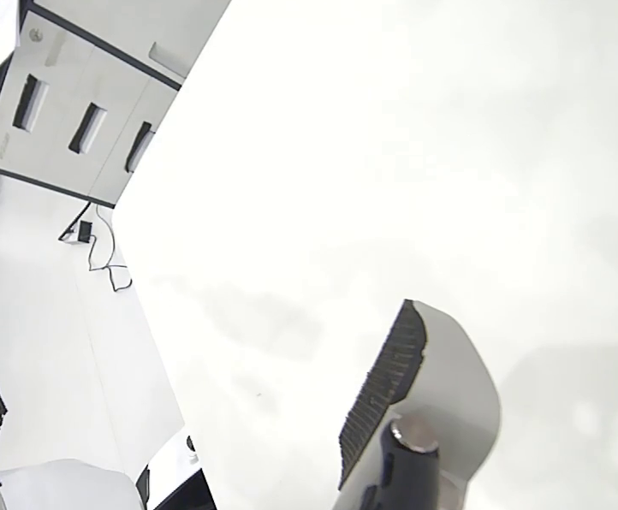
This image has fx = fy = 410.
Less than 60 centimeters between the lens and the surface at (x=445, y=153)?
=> Yes.
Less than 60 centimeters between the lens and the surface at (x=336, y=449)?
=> Yes.
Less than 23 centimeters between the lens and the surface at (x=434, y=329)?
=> Yes.
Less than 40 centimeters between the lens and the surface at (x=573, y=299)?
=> Yes.
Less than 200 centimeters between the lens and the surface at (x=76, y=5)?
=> Yes.
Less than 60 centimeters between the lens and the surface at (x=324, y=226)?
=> Yes.
